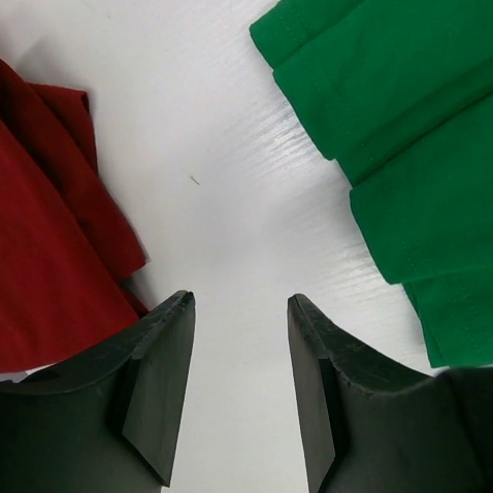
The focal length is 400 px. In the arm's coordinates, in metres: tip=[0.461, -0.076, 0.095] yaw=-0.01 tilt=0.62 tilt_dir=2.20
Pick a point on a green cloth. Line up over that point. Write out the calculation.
Green cloth: at (441, 101)
Spot straight below the gripper: (298, 229)
Error right in the image ≈ 0.059 m
Error up in the image ≈ 0.065 m
Image right, in the arm's axes = (cos(yaw), sin(yaw)) = (cos(-0.01), sin(-0.01)) = (1.000, -0.010)
Image up, in the arm's axes = (-sin(yaw), cos(yaw)) = (0.010, 1.000)
Move = error right × image right + error up × image up = 0.059 × (1.000, -0.010) + 0.065 × (0.010, 1.000) = (0.060, 0.064) m
Target = tip + move = (0.461, -0.076) + (0.060, 0.064) = (0.521, -0.012) m
Length of the move = √(0.060² + 0.064²) = 0.088 m
Lined up already (within 0.02 m)? 0.088 ≥ 0.02, so no
